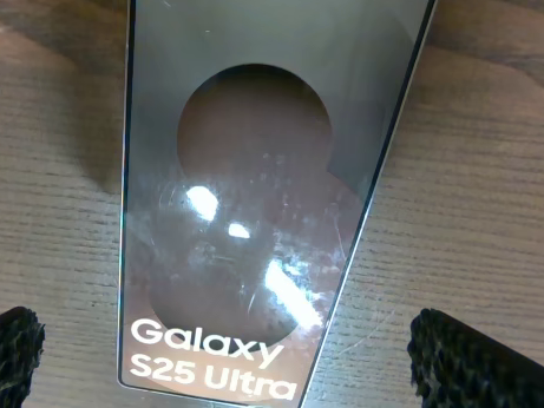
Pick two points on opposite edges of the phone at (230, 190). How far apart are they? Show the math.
Actual span ≈ 7.6 cm
Opposite edges: (123, 186), (372, 196)
Span in pixels = √((372 - 123)² + (196 - 186)²) = 249 px
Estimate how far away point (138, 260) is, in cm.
13.0
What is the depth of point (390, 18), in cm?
9.5
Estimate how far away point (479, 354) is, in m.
0.073
